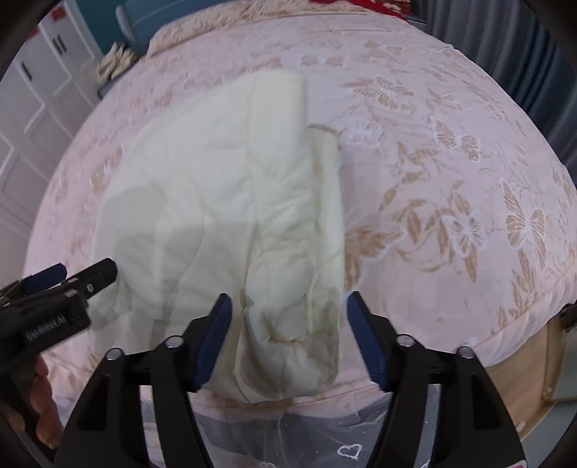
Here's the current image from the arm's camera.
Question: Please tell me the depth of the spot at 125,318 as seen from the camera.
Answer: 12.7 centimetres

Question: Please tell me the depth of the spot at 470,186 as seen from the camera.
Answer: 22.6 centimetres

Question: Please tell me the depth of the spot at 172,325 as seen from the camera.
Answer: 12.6 centimetres

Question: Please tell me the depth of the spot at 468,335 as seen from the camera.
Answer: 16.3 centimetres

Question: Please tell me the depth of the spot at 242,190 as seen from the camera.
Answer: 13.2 centimetres

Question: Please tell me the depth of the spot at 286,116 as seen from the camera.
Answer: 13.6 centimetres

